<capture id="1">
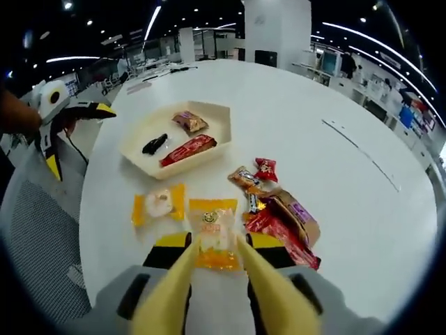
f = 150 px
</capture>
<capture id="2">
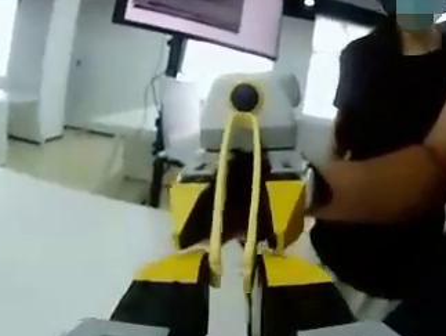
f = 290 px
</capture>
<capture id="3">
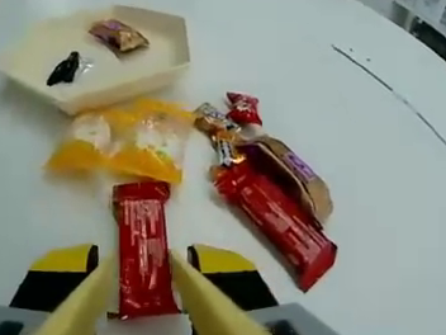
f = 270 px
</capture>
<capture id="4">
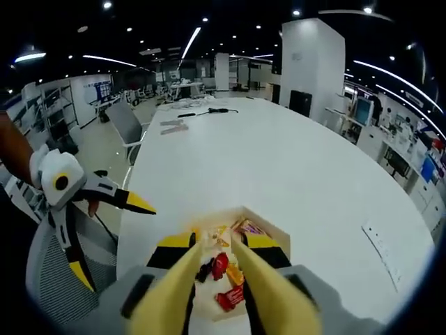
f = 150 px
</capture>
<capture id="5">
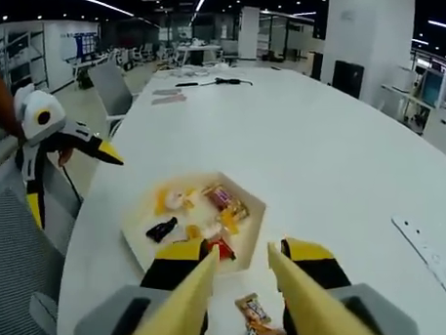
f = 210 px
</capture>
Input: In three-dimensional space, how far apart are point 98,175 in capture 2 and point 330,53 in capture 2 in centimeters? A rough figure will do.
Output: That's roughly 390 centimeters.
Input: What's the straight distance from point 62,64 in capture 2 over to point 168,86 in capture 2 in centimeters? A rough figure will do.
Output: Looks like 389 centimeters.
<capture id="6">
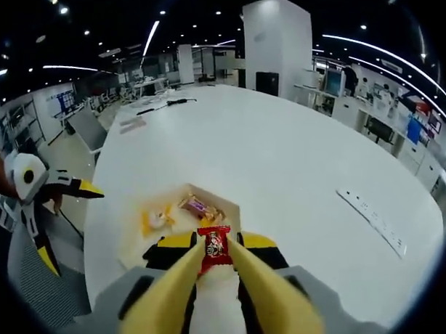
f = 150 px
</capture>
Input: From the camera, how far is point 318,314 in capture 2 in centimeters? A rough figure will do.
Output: Roughly 7 centimeters.
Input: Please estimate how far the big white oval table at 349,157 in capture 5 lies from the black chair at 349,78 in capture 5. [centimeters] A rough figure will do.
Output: Best guess: 232 centimeters.
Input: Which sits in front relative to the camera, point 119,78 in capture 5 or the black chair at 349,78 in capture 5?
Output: Closer: point 119,78 in capture 5
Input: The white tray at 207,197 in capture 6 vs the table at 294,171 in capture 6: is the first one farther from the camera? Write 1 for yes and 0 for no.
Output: 0
